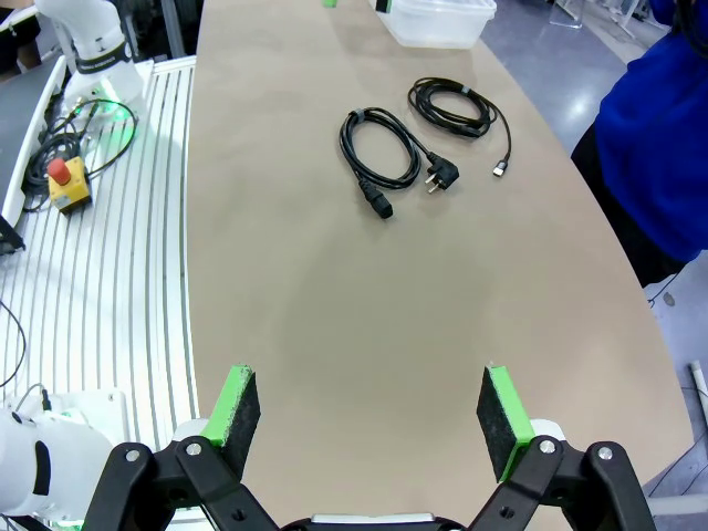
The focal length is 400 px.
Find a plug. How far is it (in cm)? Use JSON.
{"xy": [444, 172], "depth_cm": 49.4}
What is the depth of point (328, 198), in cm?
49.5
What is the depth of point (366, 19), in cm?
73.2
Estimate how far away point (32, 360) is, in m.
0.488
